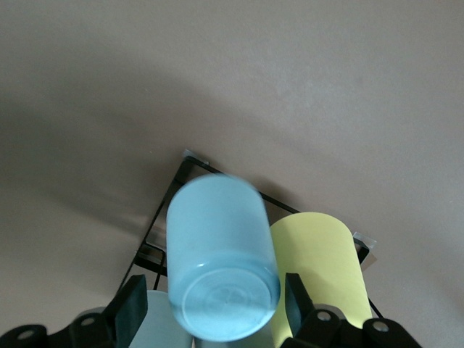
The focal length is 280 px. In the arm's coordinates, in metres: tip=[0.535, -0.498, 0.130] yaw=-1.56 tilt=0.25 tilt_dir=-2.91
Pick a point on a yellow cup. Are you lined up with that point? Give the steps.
Yellow cup: at (319, 261)
Spot straight below the gripper: (216, 283)
Gap right in the picture ≈ 0.064 m
Gap up in the picture ≈ 0.004 m
Picture right, in the arm's axes = (cos(yaw), sin(yaw)) = (cos(-1.56), sin(-1.56)) = (0.011, -1.000)
Picture up, in the arm's axes = (-sin(yaw), cos(yaw)) = (1.000, 0.011)
Move = gap right · picture right + gap up · picture up = 0.064 · (0.011, -1.000) + 0.004 · (1.000, 0.011) = (0.005, -0.064) m
Target = tip + move = (0.535, -0.498) + (0.005, -0.064) = (0.540, -0.562) m
Distance to move = √(0.005² + (-0.064)²) = 0.064 m
Lined up (within 0.02 m)? 0.064 ≥ 0.02, so no
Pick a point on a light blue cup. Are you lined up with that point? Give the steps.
Light blue cup: at (221, 261)
Spot straight below the gripper: (216, 283)
Gap right in the picture ≈ 0.003 m
Gap up in the picture ≈ 0.025 m
Picture right, in the arm's axes = (cos(yaw), sin(yaw)) = (cos(-1.56), sin(-1.56)) = (0.011, -1.000)
Picture up, in the arm's axes = (-sin(yaw), cos(yaw)) = (1.000, 0.011)
Move = gap right · picture right + gap up · picture up = 0.003 · (0.011, -1.000) + 0.025 · (1.000, 0.011) = (0.025, -0.003) m
Target = tip + move = (0.535, -0.498) + (0.025, -0.003) = (0.560, -0.501) m
Distance to move = √(0.025² + (-0.003)²) = 0.025 m
Lined up (within 0.02 m)? 0.025 ≥ 0.02, so no
